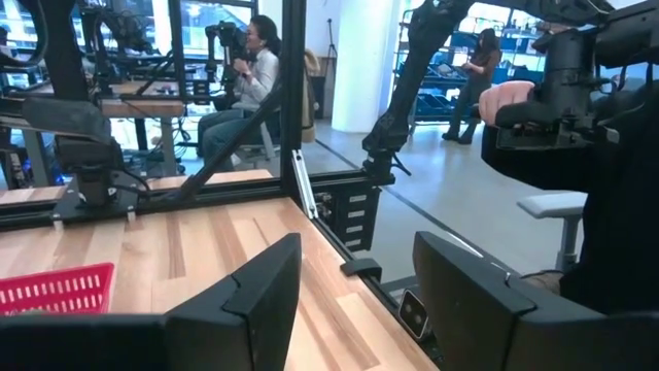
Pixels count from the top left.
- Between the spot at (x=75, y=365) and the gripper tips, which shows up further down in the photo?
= the spot at (x=75, y=365)
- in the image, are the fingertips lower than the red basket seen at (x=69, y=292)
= no
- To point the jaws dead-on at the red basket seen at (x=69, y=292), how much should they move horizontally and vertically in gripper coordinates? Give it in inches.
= left: 12.3, then down: 7.3
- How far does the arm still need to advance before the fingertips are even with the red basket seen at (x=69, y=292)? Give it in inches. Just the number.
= 8.5
